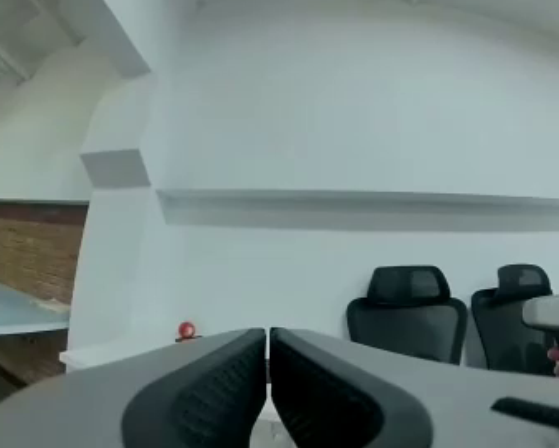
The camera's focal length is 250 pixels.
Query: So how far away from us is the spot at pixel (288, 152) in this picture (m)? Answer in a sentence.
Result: The spot at pixel (288, 152) has a depth from the camera of 1.22 m.
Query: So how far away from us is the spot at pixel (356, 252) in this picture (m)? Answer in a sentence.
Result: The spot at pixel (356, 252) has a depth from the camera of 1.23 m.
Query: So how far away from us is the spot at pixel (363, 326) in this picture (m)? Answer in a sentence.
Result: The spot at pixel (363, 326) has a depth from the camera of 1.09 m.
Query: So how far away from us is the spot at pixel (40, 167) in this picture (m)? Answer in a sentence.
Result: The spot at pixel (40, 167) has a depth from the camera of 1.42 m.
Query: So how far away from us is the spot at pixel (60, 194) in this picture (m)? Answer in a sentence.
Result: The spot at pixel (60, 194) has a depth from the camera of 1.35 m.
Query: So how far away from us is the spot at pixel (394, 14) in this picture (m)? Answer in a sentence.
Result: The spot at pixel (394, 14) has a depth from the camera of 1.48 m.
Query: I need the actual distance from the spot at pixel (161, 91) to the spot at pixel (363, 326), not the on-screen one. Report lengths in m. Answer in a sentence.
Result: The Euclidean distance from the spot at pixel (161, 91) to the spot at pixel (363, 326) measures 1.62 m.
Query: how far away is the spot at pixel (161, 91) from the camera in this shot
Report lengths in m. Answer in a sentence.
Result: The estimated depth of the spot at pixel (161, 91) from the camera is 1.22 m.
